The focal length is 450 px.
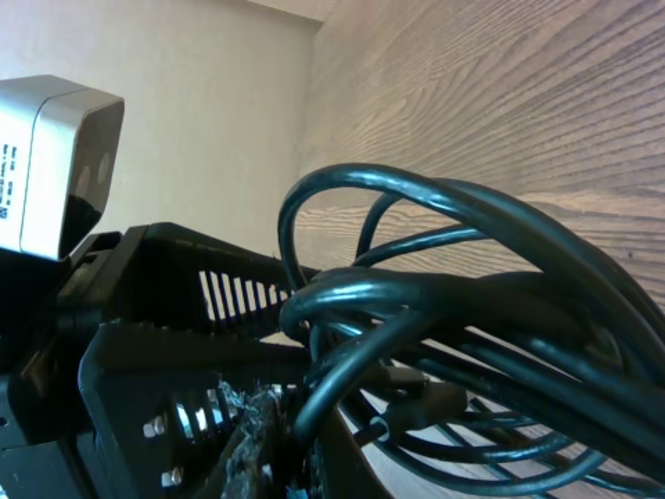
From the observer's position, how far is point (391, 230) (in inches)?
19.96

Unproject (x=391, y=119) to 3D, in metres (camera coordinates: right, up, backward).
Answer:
(0.069, 0.154, -0.539)

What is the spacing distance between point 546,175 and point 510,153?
0.136 feet

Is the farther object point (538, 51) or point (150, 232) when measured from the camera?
point (538, 51)

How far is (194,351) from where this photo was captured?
4.75 inches

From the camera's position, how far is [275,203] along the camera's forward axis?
3.085 ft

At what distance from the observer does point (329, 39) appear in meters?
0.838

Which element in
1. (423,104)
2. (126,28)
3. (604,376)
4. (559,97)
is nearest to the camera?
(604,376)

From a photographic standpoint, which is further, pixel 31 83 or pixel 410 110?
pixel 410 110

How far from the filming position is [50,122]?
100 mm

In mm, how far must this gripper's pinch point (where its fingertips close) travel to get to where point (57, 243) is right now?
75

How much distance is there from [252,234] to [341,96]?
0.344 metres

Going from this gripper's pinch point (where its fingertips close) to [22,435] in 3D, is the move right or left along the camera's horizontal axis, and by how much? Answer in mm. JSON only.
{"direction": "left", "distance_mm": 71}

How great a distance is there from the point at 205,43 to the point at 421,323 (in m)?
0.941

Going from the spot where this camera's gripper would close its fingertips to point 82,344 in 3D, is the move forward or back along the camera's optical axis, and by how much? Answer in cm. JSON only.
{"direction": "forward", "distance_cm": 3.3}

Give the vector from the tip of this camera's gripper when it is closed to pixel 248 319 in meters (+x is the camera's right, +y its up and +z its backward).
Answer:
(-0.031, 0.004, -0.100)

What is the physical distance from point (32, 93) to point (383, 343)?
0.100 m

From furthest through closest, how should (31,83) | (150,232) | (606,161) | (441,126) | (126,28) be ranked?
(126,28) > (441,126) > (606,161) > (150,232) > (31,83)

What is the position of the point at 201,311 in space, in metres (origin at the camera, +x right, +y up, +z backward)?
(-0.055, -0.026, -0.186)

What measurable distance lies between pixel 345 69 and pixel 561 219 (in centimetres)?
52.3

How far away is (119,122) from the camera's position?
5.47 inches

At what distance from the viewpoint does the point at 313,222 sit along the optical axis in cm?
80.0

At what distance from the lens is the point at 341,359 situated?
83mm

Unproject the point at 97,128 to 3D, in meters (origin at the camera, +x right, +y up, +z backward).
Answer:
(-0.064, 0.033, -0.118)

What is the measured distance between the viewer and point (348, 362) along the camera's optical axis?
0.267 feet

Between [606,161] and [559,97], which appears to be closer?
[606,161]

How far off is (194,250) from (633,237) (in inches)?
8.74
